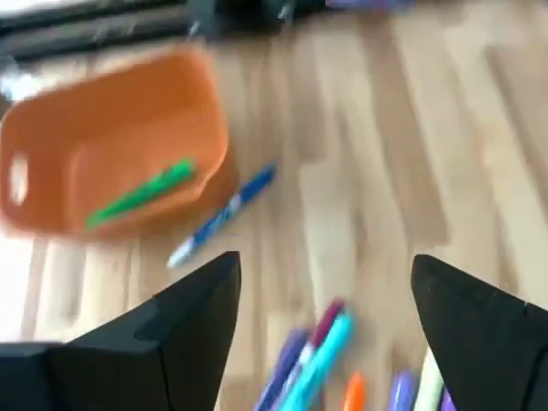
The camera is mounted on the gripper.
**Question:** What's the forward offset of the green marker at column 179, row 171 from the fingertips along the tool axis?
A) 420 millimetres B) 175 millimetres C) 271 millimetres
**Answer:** C)

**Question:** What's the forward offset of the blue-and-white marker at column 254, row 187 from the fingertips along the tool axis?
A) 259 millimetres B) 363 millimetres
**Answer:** A)

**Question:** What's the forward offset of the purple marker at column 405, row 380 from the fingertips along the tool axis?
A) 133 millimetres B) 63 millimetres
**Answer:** A)

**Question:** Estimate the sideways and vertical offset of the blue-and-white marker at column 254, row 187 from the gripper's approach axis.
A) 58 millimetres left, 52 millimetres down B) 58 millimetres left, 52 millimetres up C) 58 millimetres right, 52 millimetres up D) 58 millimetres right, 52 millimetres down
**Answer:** A)

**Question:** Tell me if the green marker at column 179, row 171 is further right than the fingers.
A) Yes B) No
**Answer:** B)

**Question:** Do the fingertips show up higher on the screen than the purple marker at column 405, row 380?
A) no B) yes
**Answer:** B)

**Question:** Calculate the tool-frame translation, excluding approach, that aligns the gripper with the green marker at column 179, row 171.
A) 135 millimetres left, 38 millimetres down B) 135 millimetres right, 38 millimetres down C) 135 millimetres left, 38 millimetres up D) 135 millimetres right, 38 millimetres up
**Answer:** A)

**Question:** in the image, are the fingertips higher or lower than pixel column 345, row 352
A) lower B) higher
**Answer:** B)

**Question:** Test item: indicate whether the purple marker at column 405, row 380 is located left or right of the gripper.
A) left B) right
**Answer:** B)

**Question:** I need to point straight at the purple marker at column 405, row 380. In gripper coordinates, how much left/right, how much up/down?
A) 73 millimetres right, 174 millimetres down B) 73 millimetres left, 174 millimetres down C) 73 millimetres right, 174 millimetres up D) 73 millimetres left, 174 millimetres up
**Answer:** A)

